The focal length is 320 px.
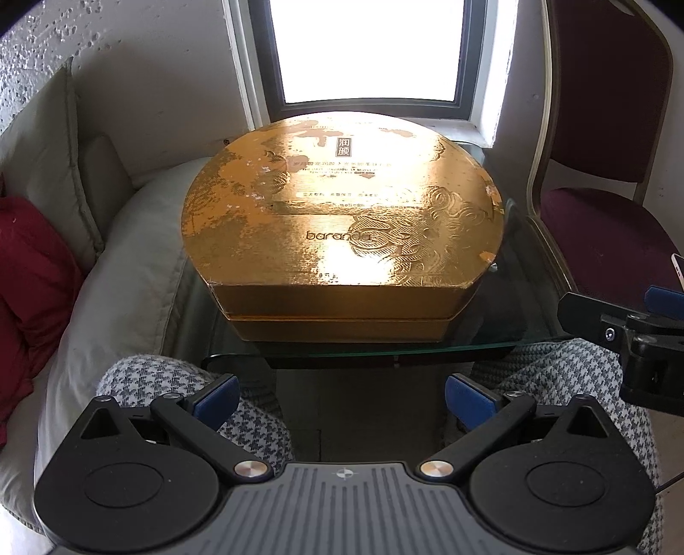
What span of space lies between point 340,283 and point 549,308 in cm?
31.6

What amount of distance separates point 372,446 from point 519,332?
48.5 cm

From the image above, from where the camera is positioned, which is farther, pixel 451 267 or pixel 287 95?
pixel 287 95

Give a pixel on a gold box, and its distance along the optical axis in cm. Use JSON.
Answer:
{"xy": [342, 230], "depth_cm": 30.5}

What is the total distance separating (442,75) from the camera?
581mm

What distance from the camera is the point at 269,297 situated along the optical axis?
0.291 metres

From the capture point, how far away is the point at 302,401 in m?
0.771

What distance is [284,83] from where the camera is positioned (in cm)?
59.4

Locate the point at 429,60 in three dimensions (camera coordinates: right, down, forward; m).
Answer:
(0.187, -0.538, 0.552)

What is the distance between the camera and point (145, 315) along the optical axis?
0.382m

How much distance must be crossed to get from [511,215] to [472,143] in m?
0.237

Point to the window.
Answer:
(367, 46)

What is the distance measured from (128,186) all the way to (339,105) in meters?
0.542

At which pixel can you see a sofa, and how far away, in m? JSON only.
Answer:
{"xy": [128, 238], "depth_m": 0.451}

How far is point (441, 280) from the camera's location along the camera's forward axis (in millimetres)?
278

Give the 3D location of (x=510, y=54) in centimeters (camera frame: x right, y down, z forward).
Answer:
(31.9, -47.7, 41.9)

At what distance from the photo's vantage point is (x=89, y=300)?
406 mm

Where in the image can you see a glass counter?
(525,299)

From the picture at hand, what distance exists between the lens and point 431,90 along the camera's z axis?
0.617 m

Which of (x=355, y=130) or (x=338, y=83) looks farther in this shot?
(x=338, y=83)
